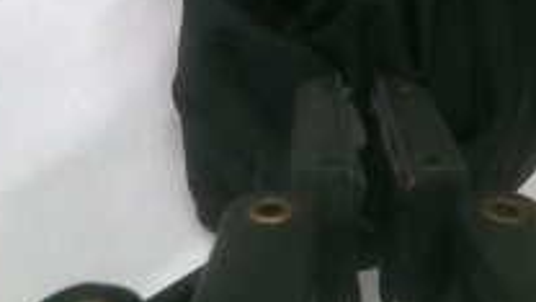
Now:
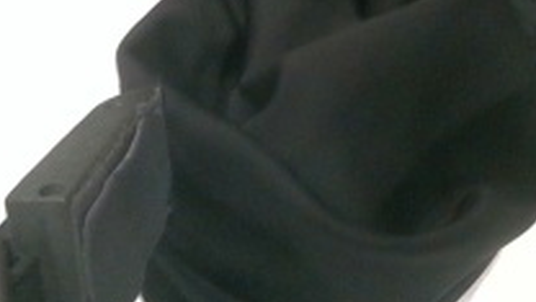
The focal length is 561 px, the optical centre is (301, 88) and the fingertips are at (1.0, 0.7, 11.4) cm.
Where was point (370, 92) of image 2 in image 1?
[417, 36]
